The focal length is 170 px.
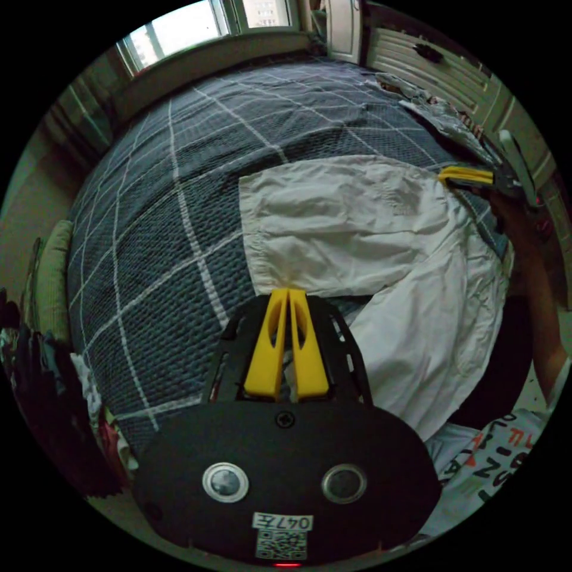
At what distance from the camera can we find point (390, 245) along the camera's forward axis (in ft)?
0.67

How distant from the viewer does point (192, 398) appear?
17.7 centimetres

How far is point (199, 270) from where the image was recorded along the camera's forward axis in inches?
8.47

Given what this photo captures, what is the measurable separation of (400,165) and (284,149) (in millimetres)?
256

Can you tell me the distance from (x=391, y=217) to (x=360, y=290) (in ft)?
0.43

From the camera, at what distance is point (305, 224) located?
21.6 centimetres

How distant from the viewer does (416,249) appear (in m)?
0.20

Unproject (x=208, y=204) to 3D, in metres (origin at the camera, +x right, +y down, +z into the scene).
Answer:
(-0.134, -0.145, 0.242)

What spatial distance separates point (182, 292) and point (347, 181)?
1.033ft

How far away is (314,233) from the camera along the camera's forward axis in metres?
0.21

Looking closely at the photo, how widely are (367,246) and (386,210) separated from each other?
0.08 m

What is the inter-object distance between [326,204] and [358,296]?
0.14 m

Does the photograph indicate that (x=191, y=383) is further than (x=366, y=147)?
No

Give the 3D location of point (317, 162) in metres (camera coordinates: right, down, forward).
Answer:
(0.054, -0.238, 0.258)

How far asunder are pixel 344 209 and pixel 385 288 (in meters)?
0.12

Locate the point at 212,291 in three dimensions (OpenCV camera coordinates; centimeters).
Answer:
(-9.9, 0.1, 20.6)

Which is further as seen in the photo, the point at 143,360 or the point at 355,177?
the point at 355,177

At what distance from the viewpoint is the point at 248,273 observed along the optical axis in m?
0.21

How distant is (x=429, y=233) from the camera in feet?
0.67

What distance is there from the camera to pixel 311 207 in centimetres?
22.7

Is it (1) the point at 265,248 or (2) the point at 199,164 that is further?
(2) the point at 199,164
